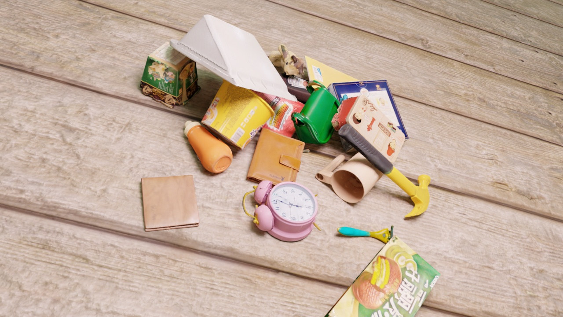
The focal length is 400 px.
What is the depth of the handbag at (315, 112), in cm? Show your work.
Edges: (327, 88), (300, 140)
Actual size: about 13.9 cm
Size in the image = sqrt((327 - 300)^2 + (140 - 88)^2) = 59 px
Distance from the camera = focal length * actual size / size in the image = 400 * 13.9 / 59 = 94.2 cm
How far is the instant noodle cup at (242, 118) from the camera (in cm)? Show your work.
Edges: (211, 101), (261, 128)
Actual size: about 12.3 cm
Size in the image = sqrt((261 - 211)^2 + (128 - 101)^2) = 57 px
Distance from the camera = focal length * actual size / size in the image = 400 * 12.3 / 57 = 86.3 cm
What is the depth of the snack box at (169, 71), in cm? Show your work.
Edges: (148, 56), (196, 93)
Actual size: about 14.4 cm
Size in the image = sqrt((196 - 148)^2 + (93 - 56)^2) = 61 px
Distance from the camera = focal length * actual size / size in the image = 400 * 14.4 / 61 = 94.4 cm
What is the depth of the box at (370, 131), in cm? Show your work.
Edges: (339, 106), (403, 143)
Actual size: about 17.5 cm
Size in the image = sqrt((403 - 339)^2 + (143 - 106)^2) = 74 px
Distance from the camera = focal length * actual size / size in the image = 400 * 17.5 / 74 = 94.6 cm
